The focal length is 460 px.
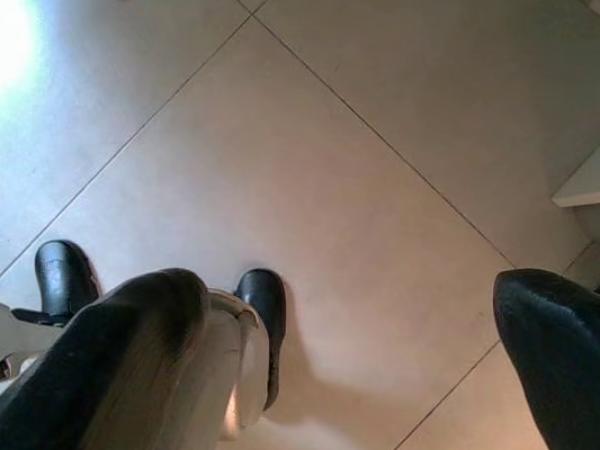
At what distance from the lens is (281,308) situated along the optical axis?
622 millimetres

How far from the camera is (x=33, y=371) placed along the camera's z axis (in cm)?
6.4

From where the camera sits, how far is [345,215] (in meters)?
0.619

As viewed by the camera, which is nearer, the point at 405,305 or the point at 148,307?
the point at 148,307

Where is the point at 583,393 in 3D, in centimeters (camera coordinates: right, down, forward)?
(4.3, 2.6, 6.7)

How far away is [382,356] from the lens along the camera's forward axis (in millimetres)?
611

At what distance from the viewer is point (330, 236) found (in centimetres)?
62.0

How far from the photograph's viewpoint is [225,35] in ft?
2.070

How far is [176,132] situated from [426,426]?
52.7cm

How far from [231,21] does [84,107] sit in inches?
9.08

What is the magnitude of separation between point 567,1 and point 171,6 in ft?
1.777

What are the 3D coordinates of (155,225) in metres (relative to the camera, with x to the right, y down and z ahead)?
(-0.195, 0.001, 0.630)

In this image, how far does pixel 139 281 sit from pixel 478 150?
600mm

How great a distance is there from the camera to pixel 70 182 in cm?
63.7

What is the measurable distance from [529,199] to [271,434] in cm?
47.5

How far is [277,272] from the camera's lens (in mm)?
628

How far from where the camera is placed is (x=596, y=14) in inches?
23.98

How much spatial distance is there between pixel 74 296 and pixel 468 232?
0.539 meters

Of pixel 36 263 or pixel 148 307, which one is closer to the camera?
pixel 148 307

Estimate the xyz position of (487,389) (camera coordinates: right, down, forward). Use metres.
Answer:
(0.260, 0.228, 0.613)

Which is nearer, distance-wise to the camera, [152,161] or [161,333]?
[161,333]
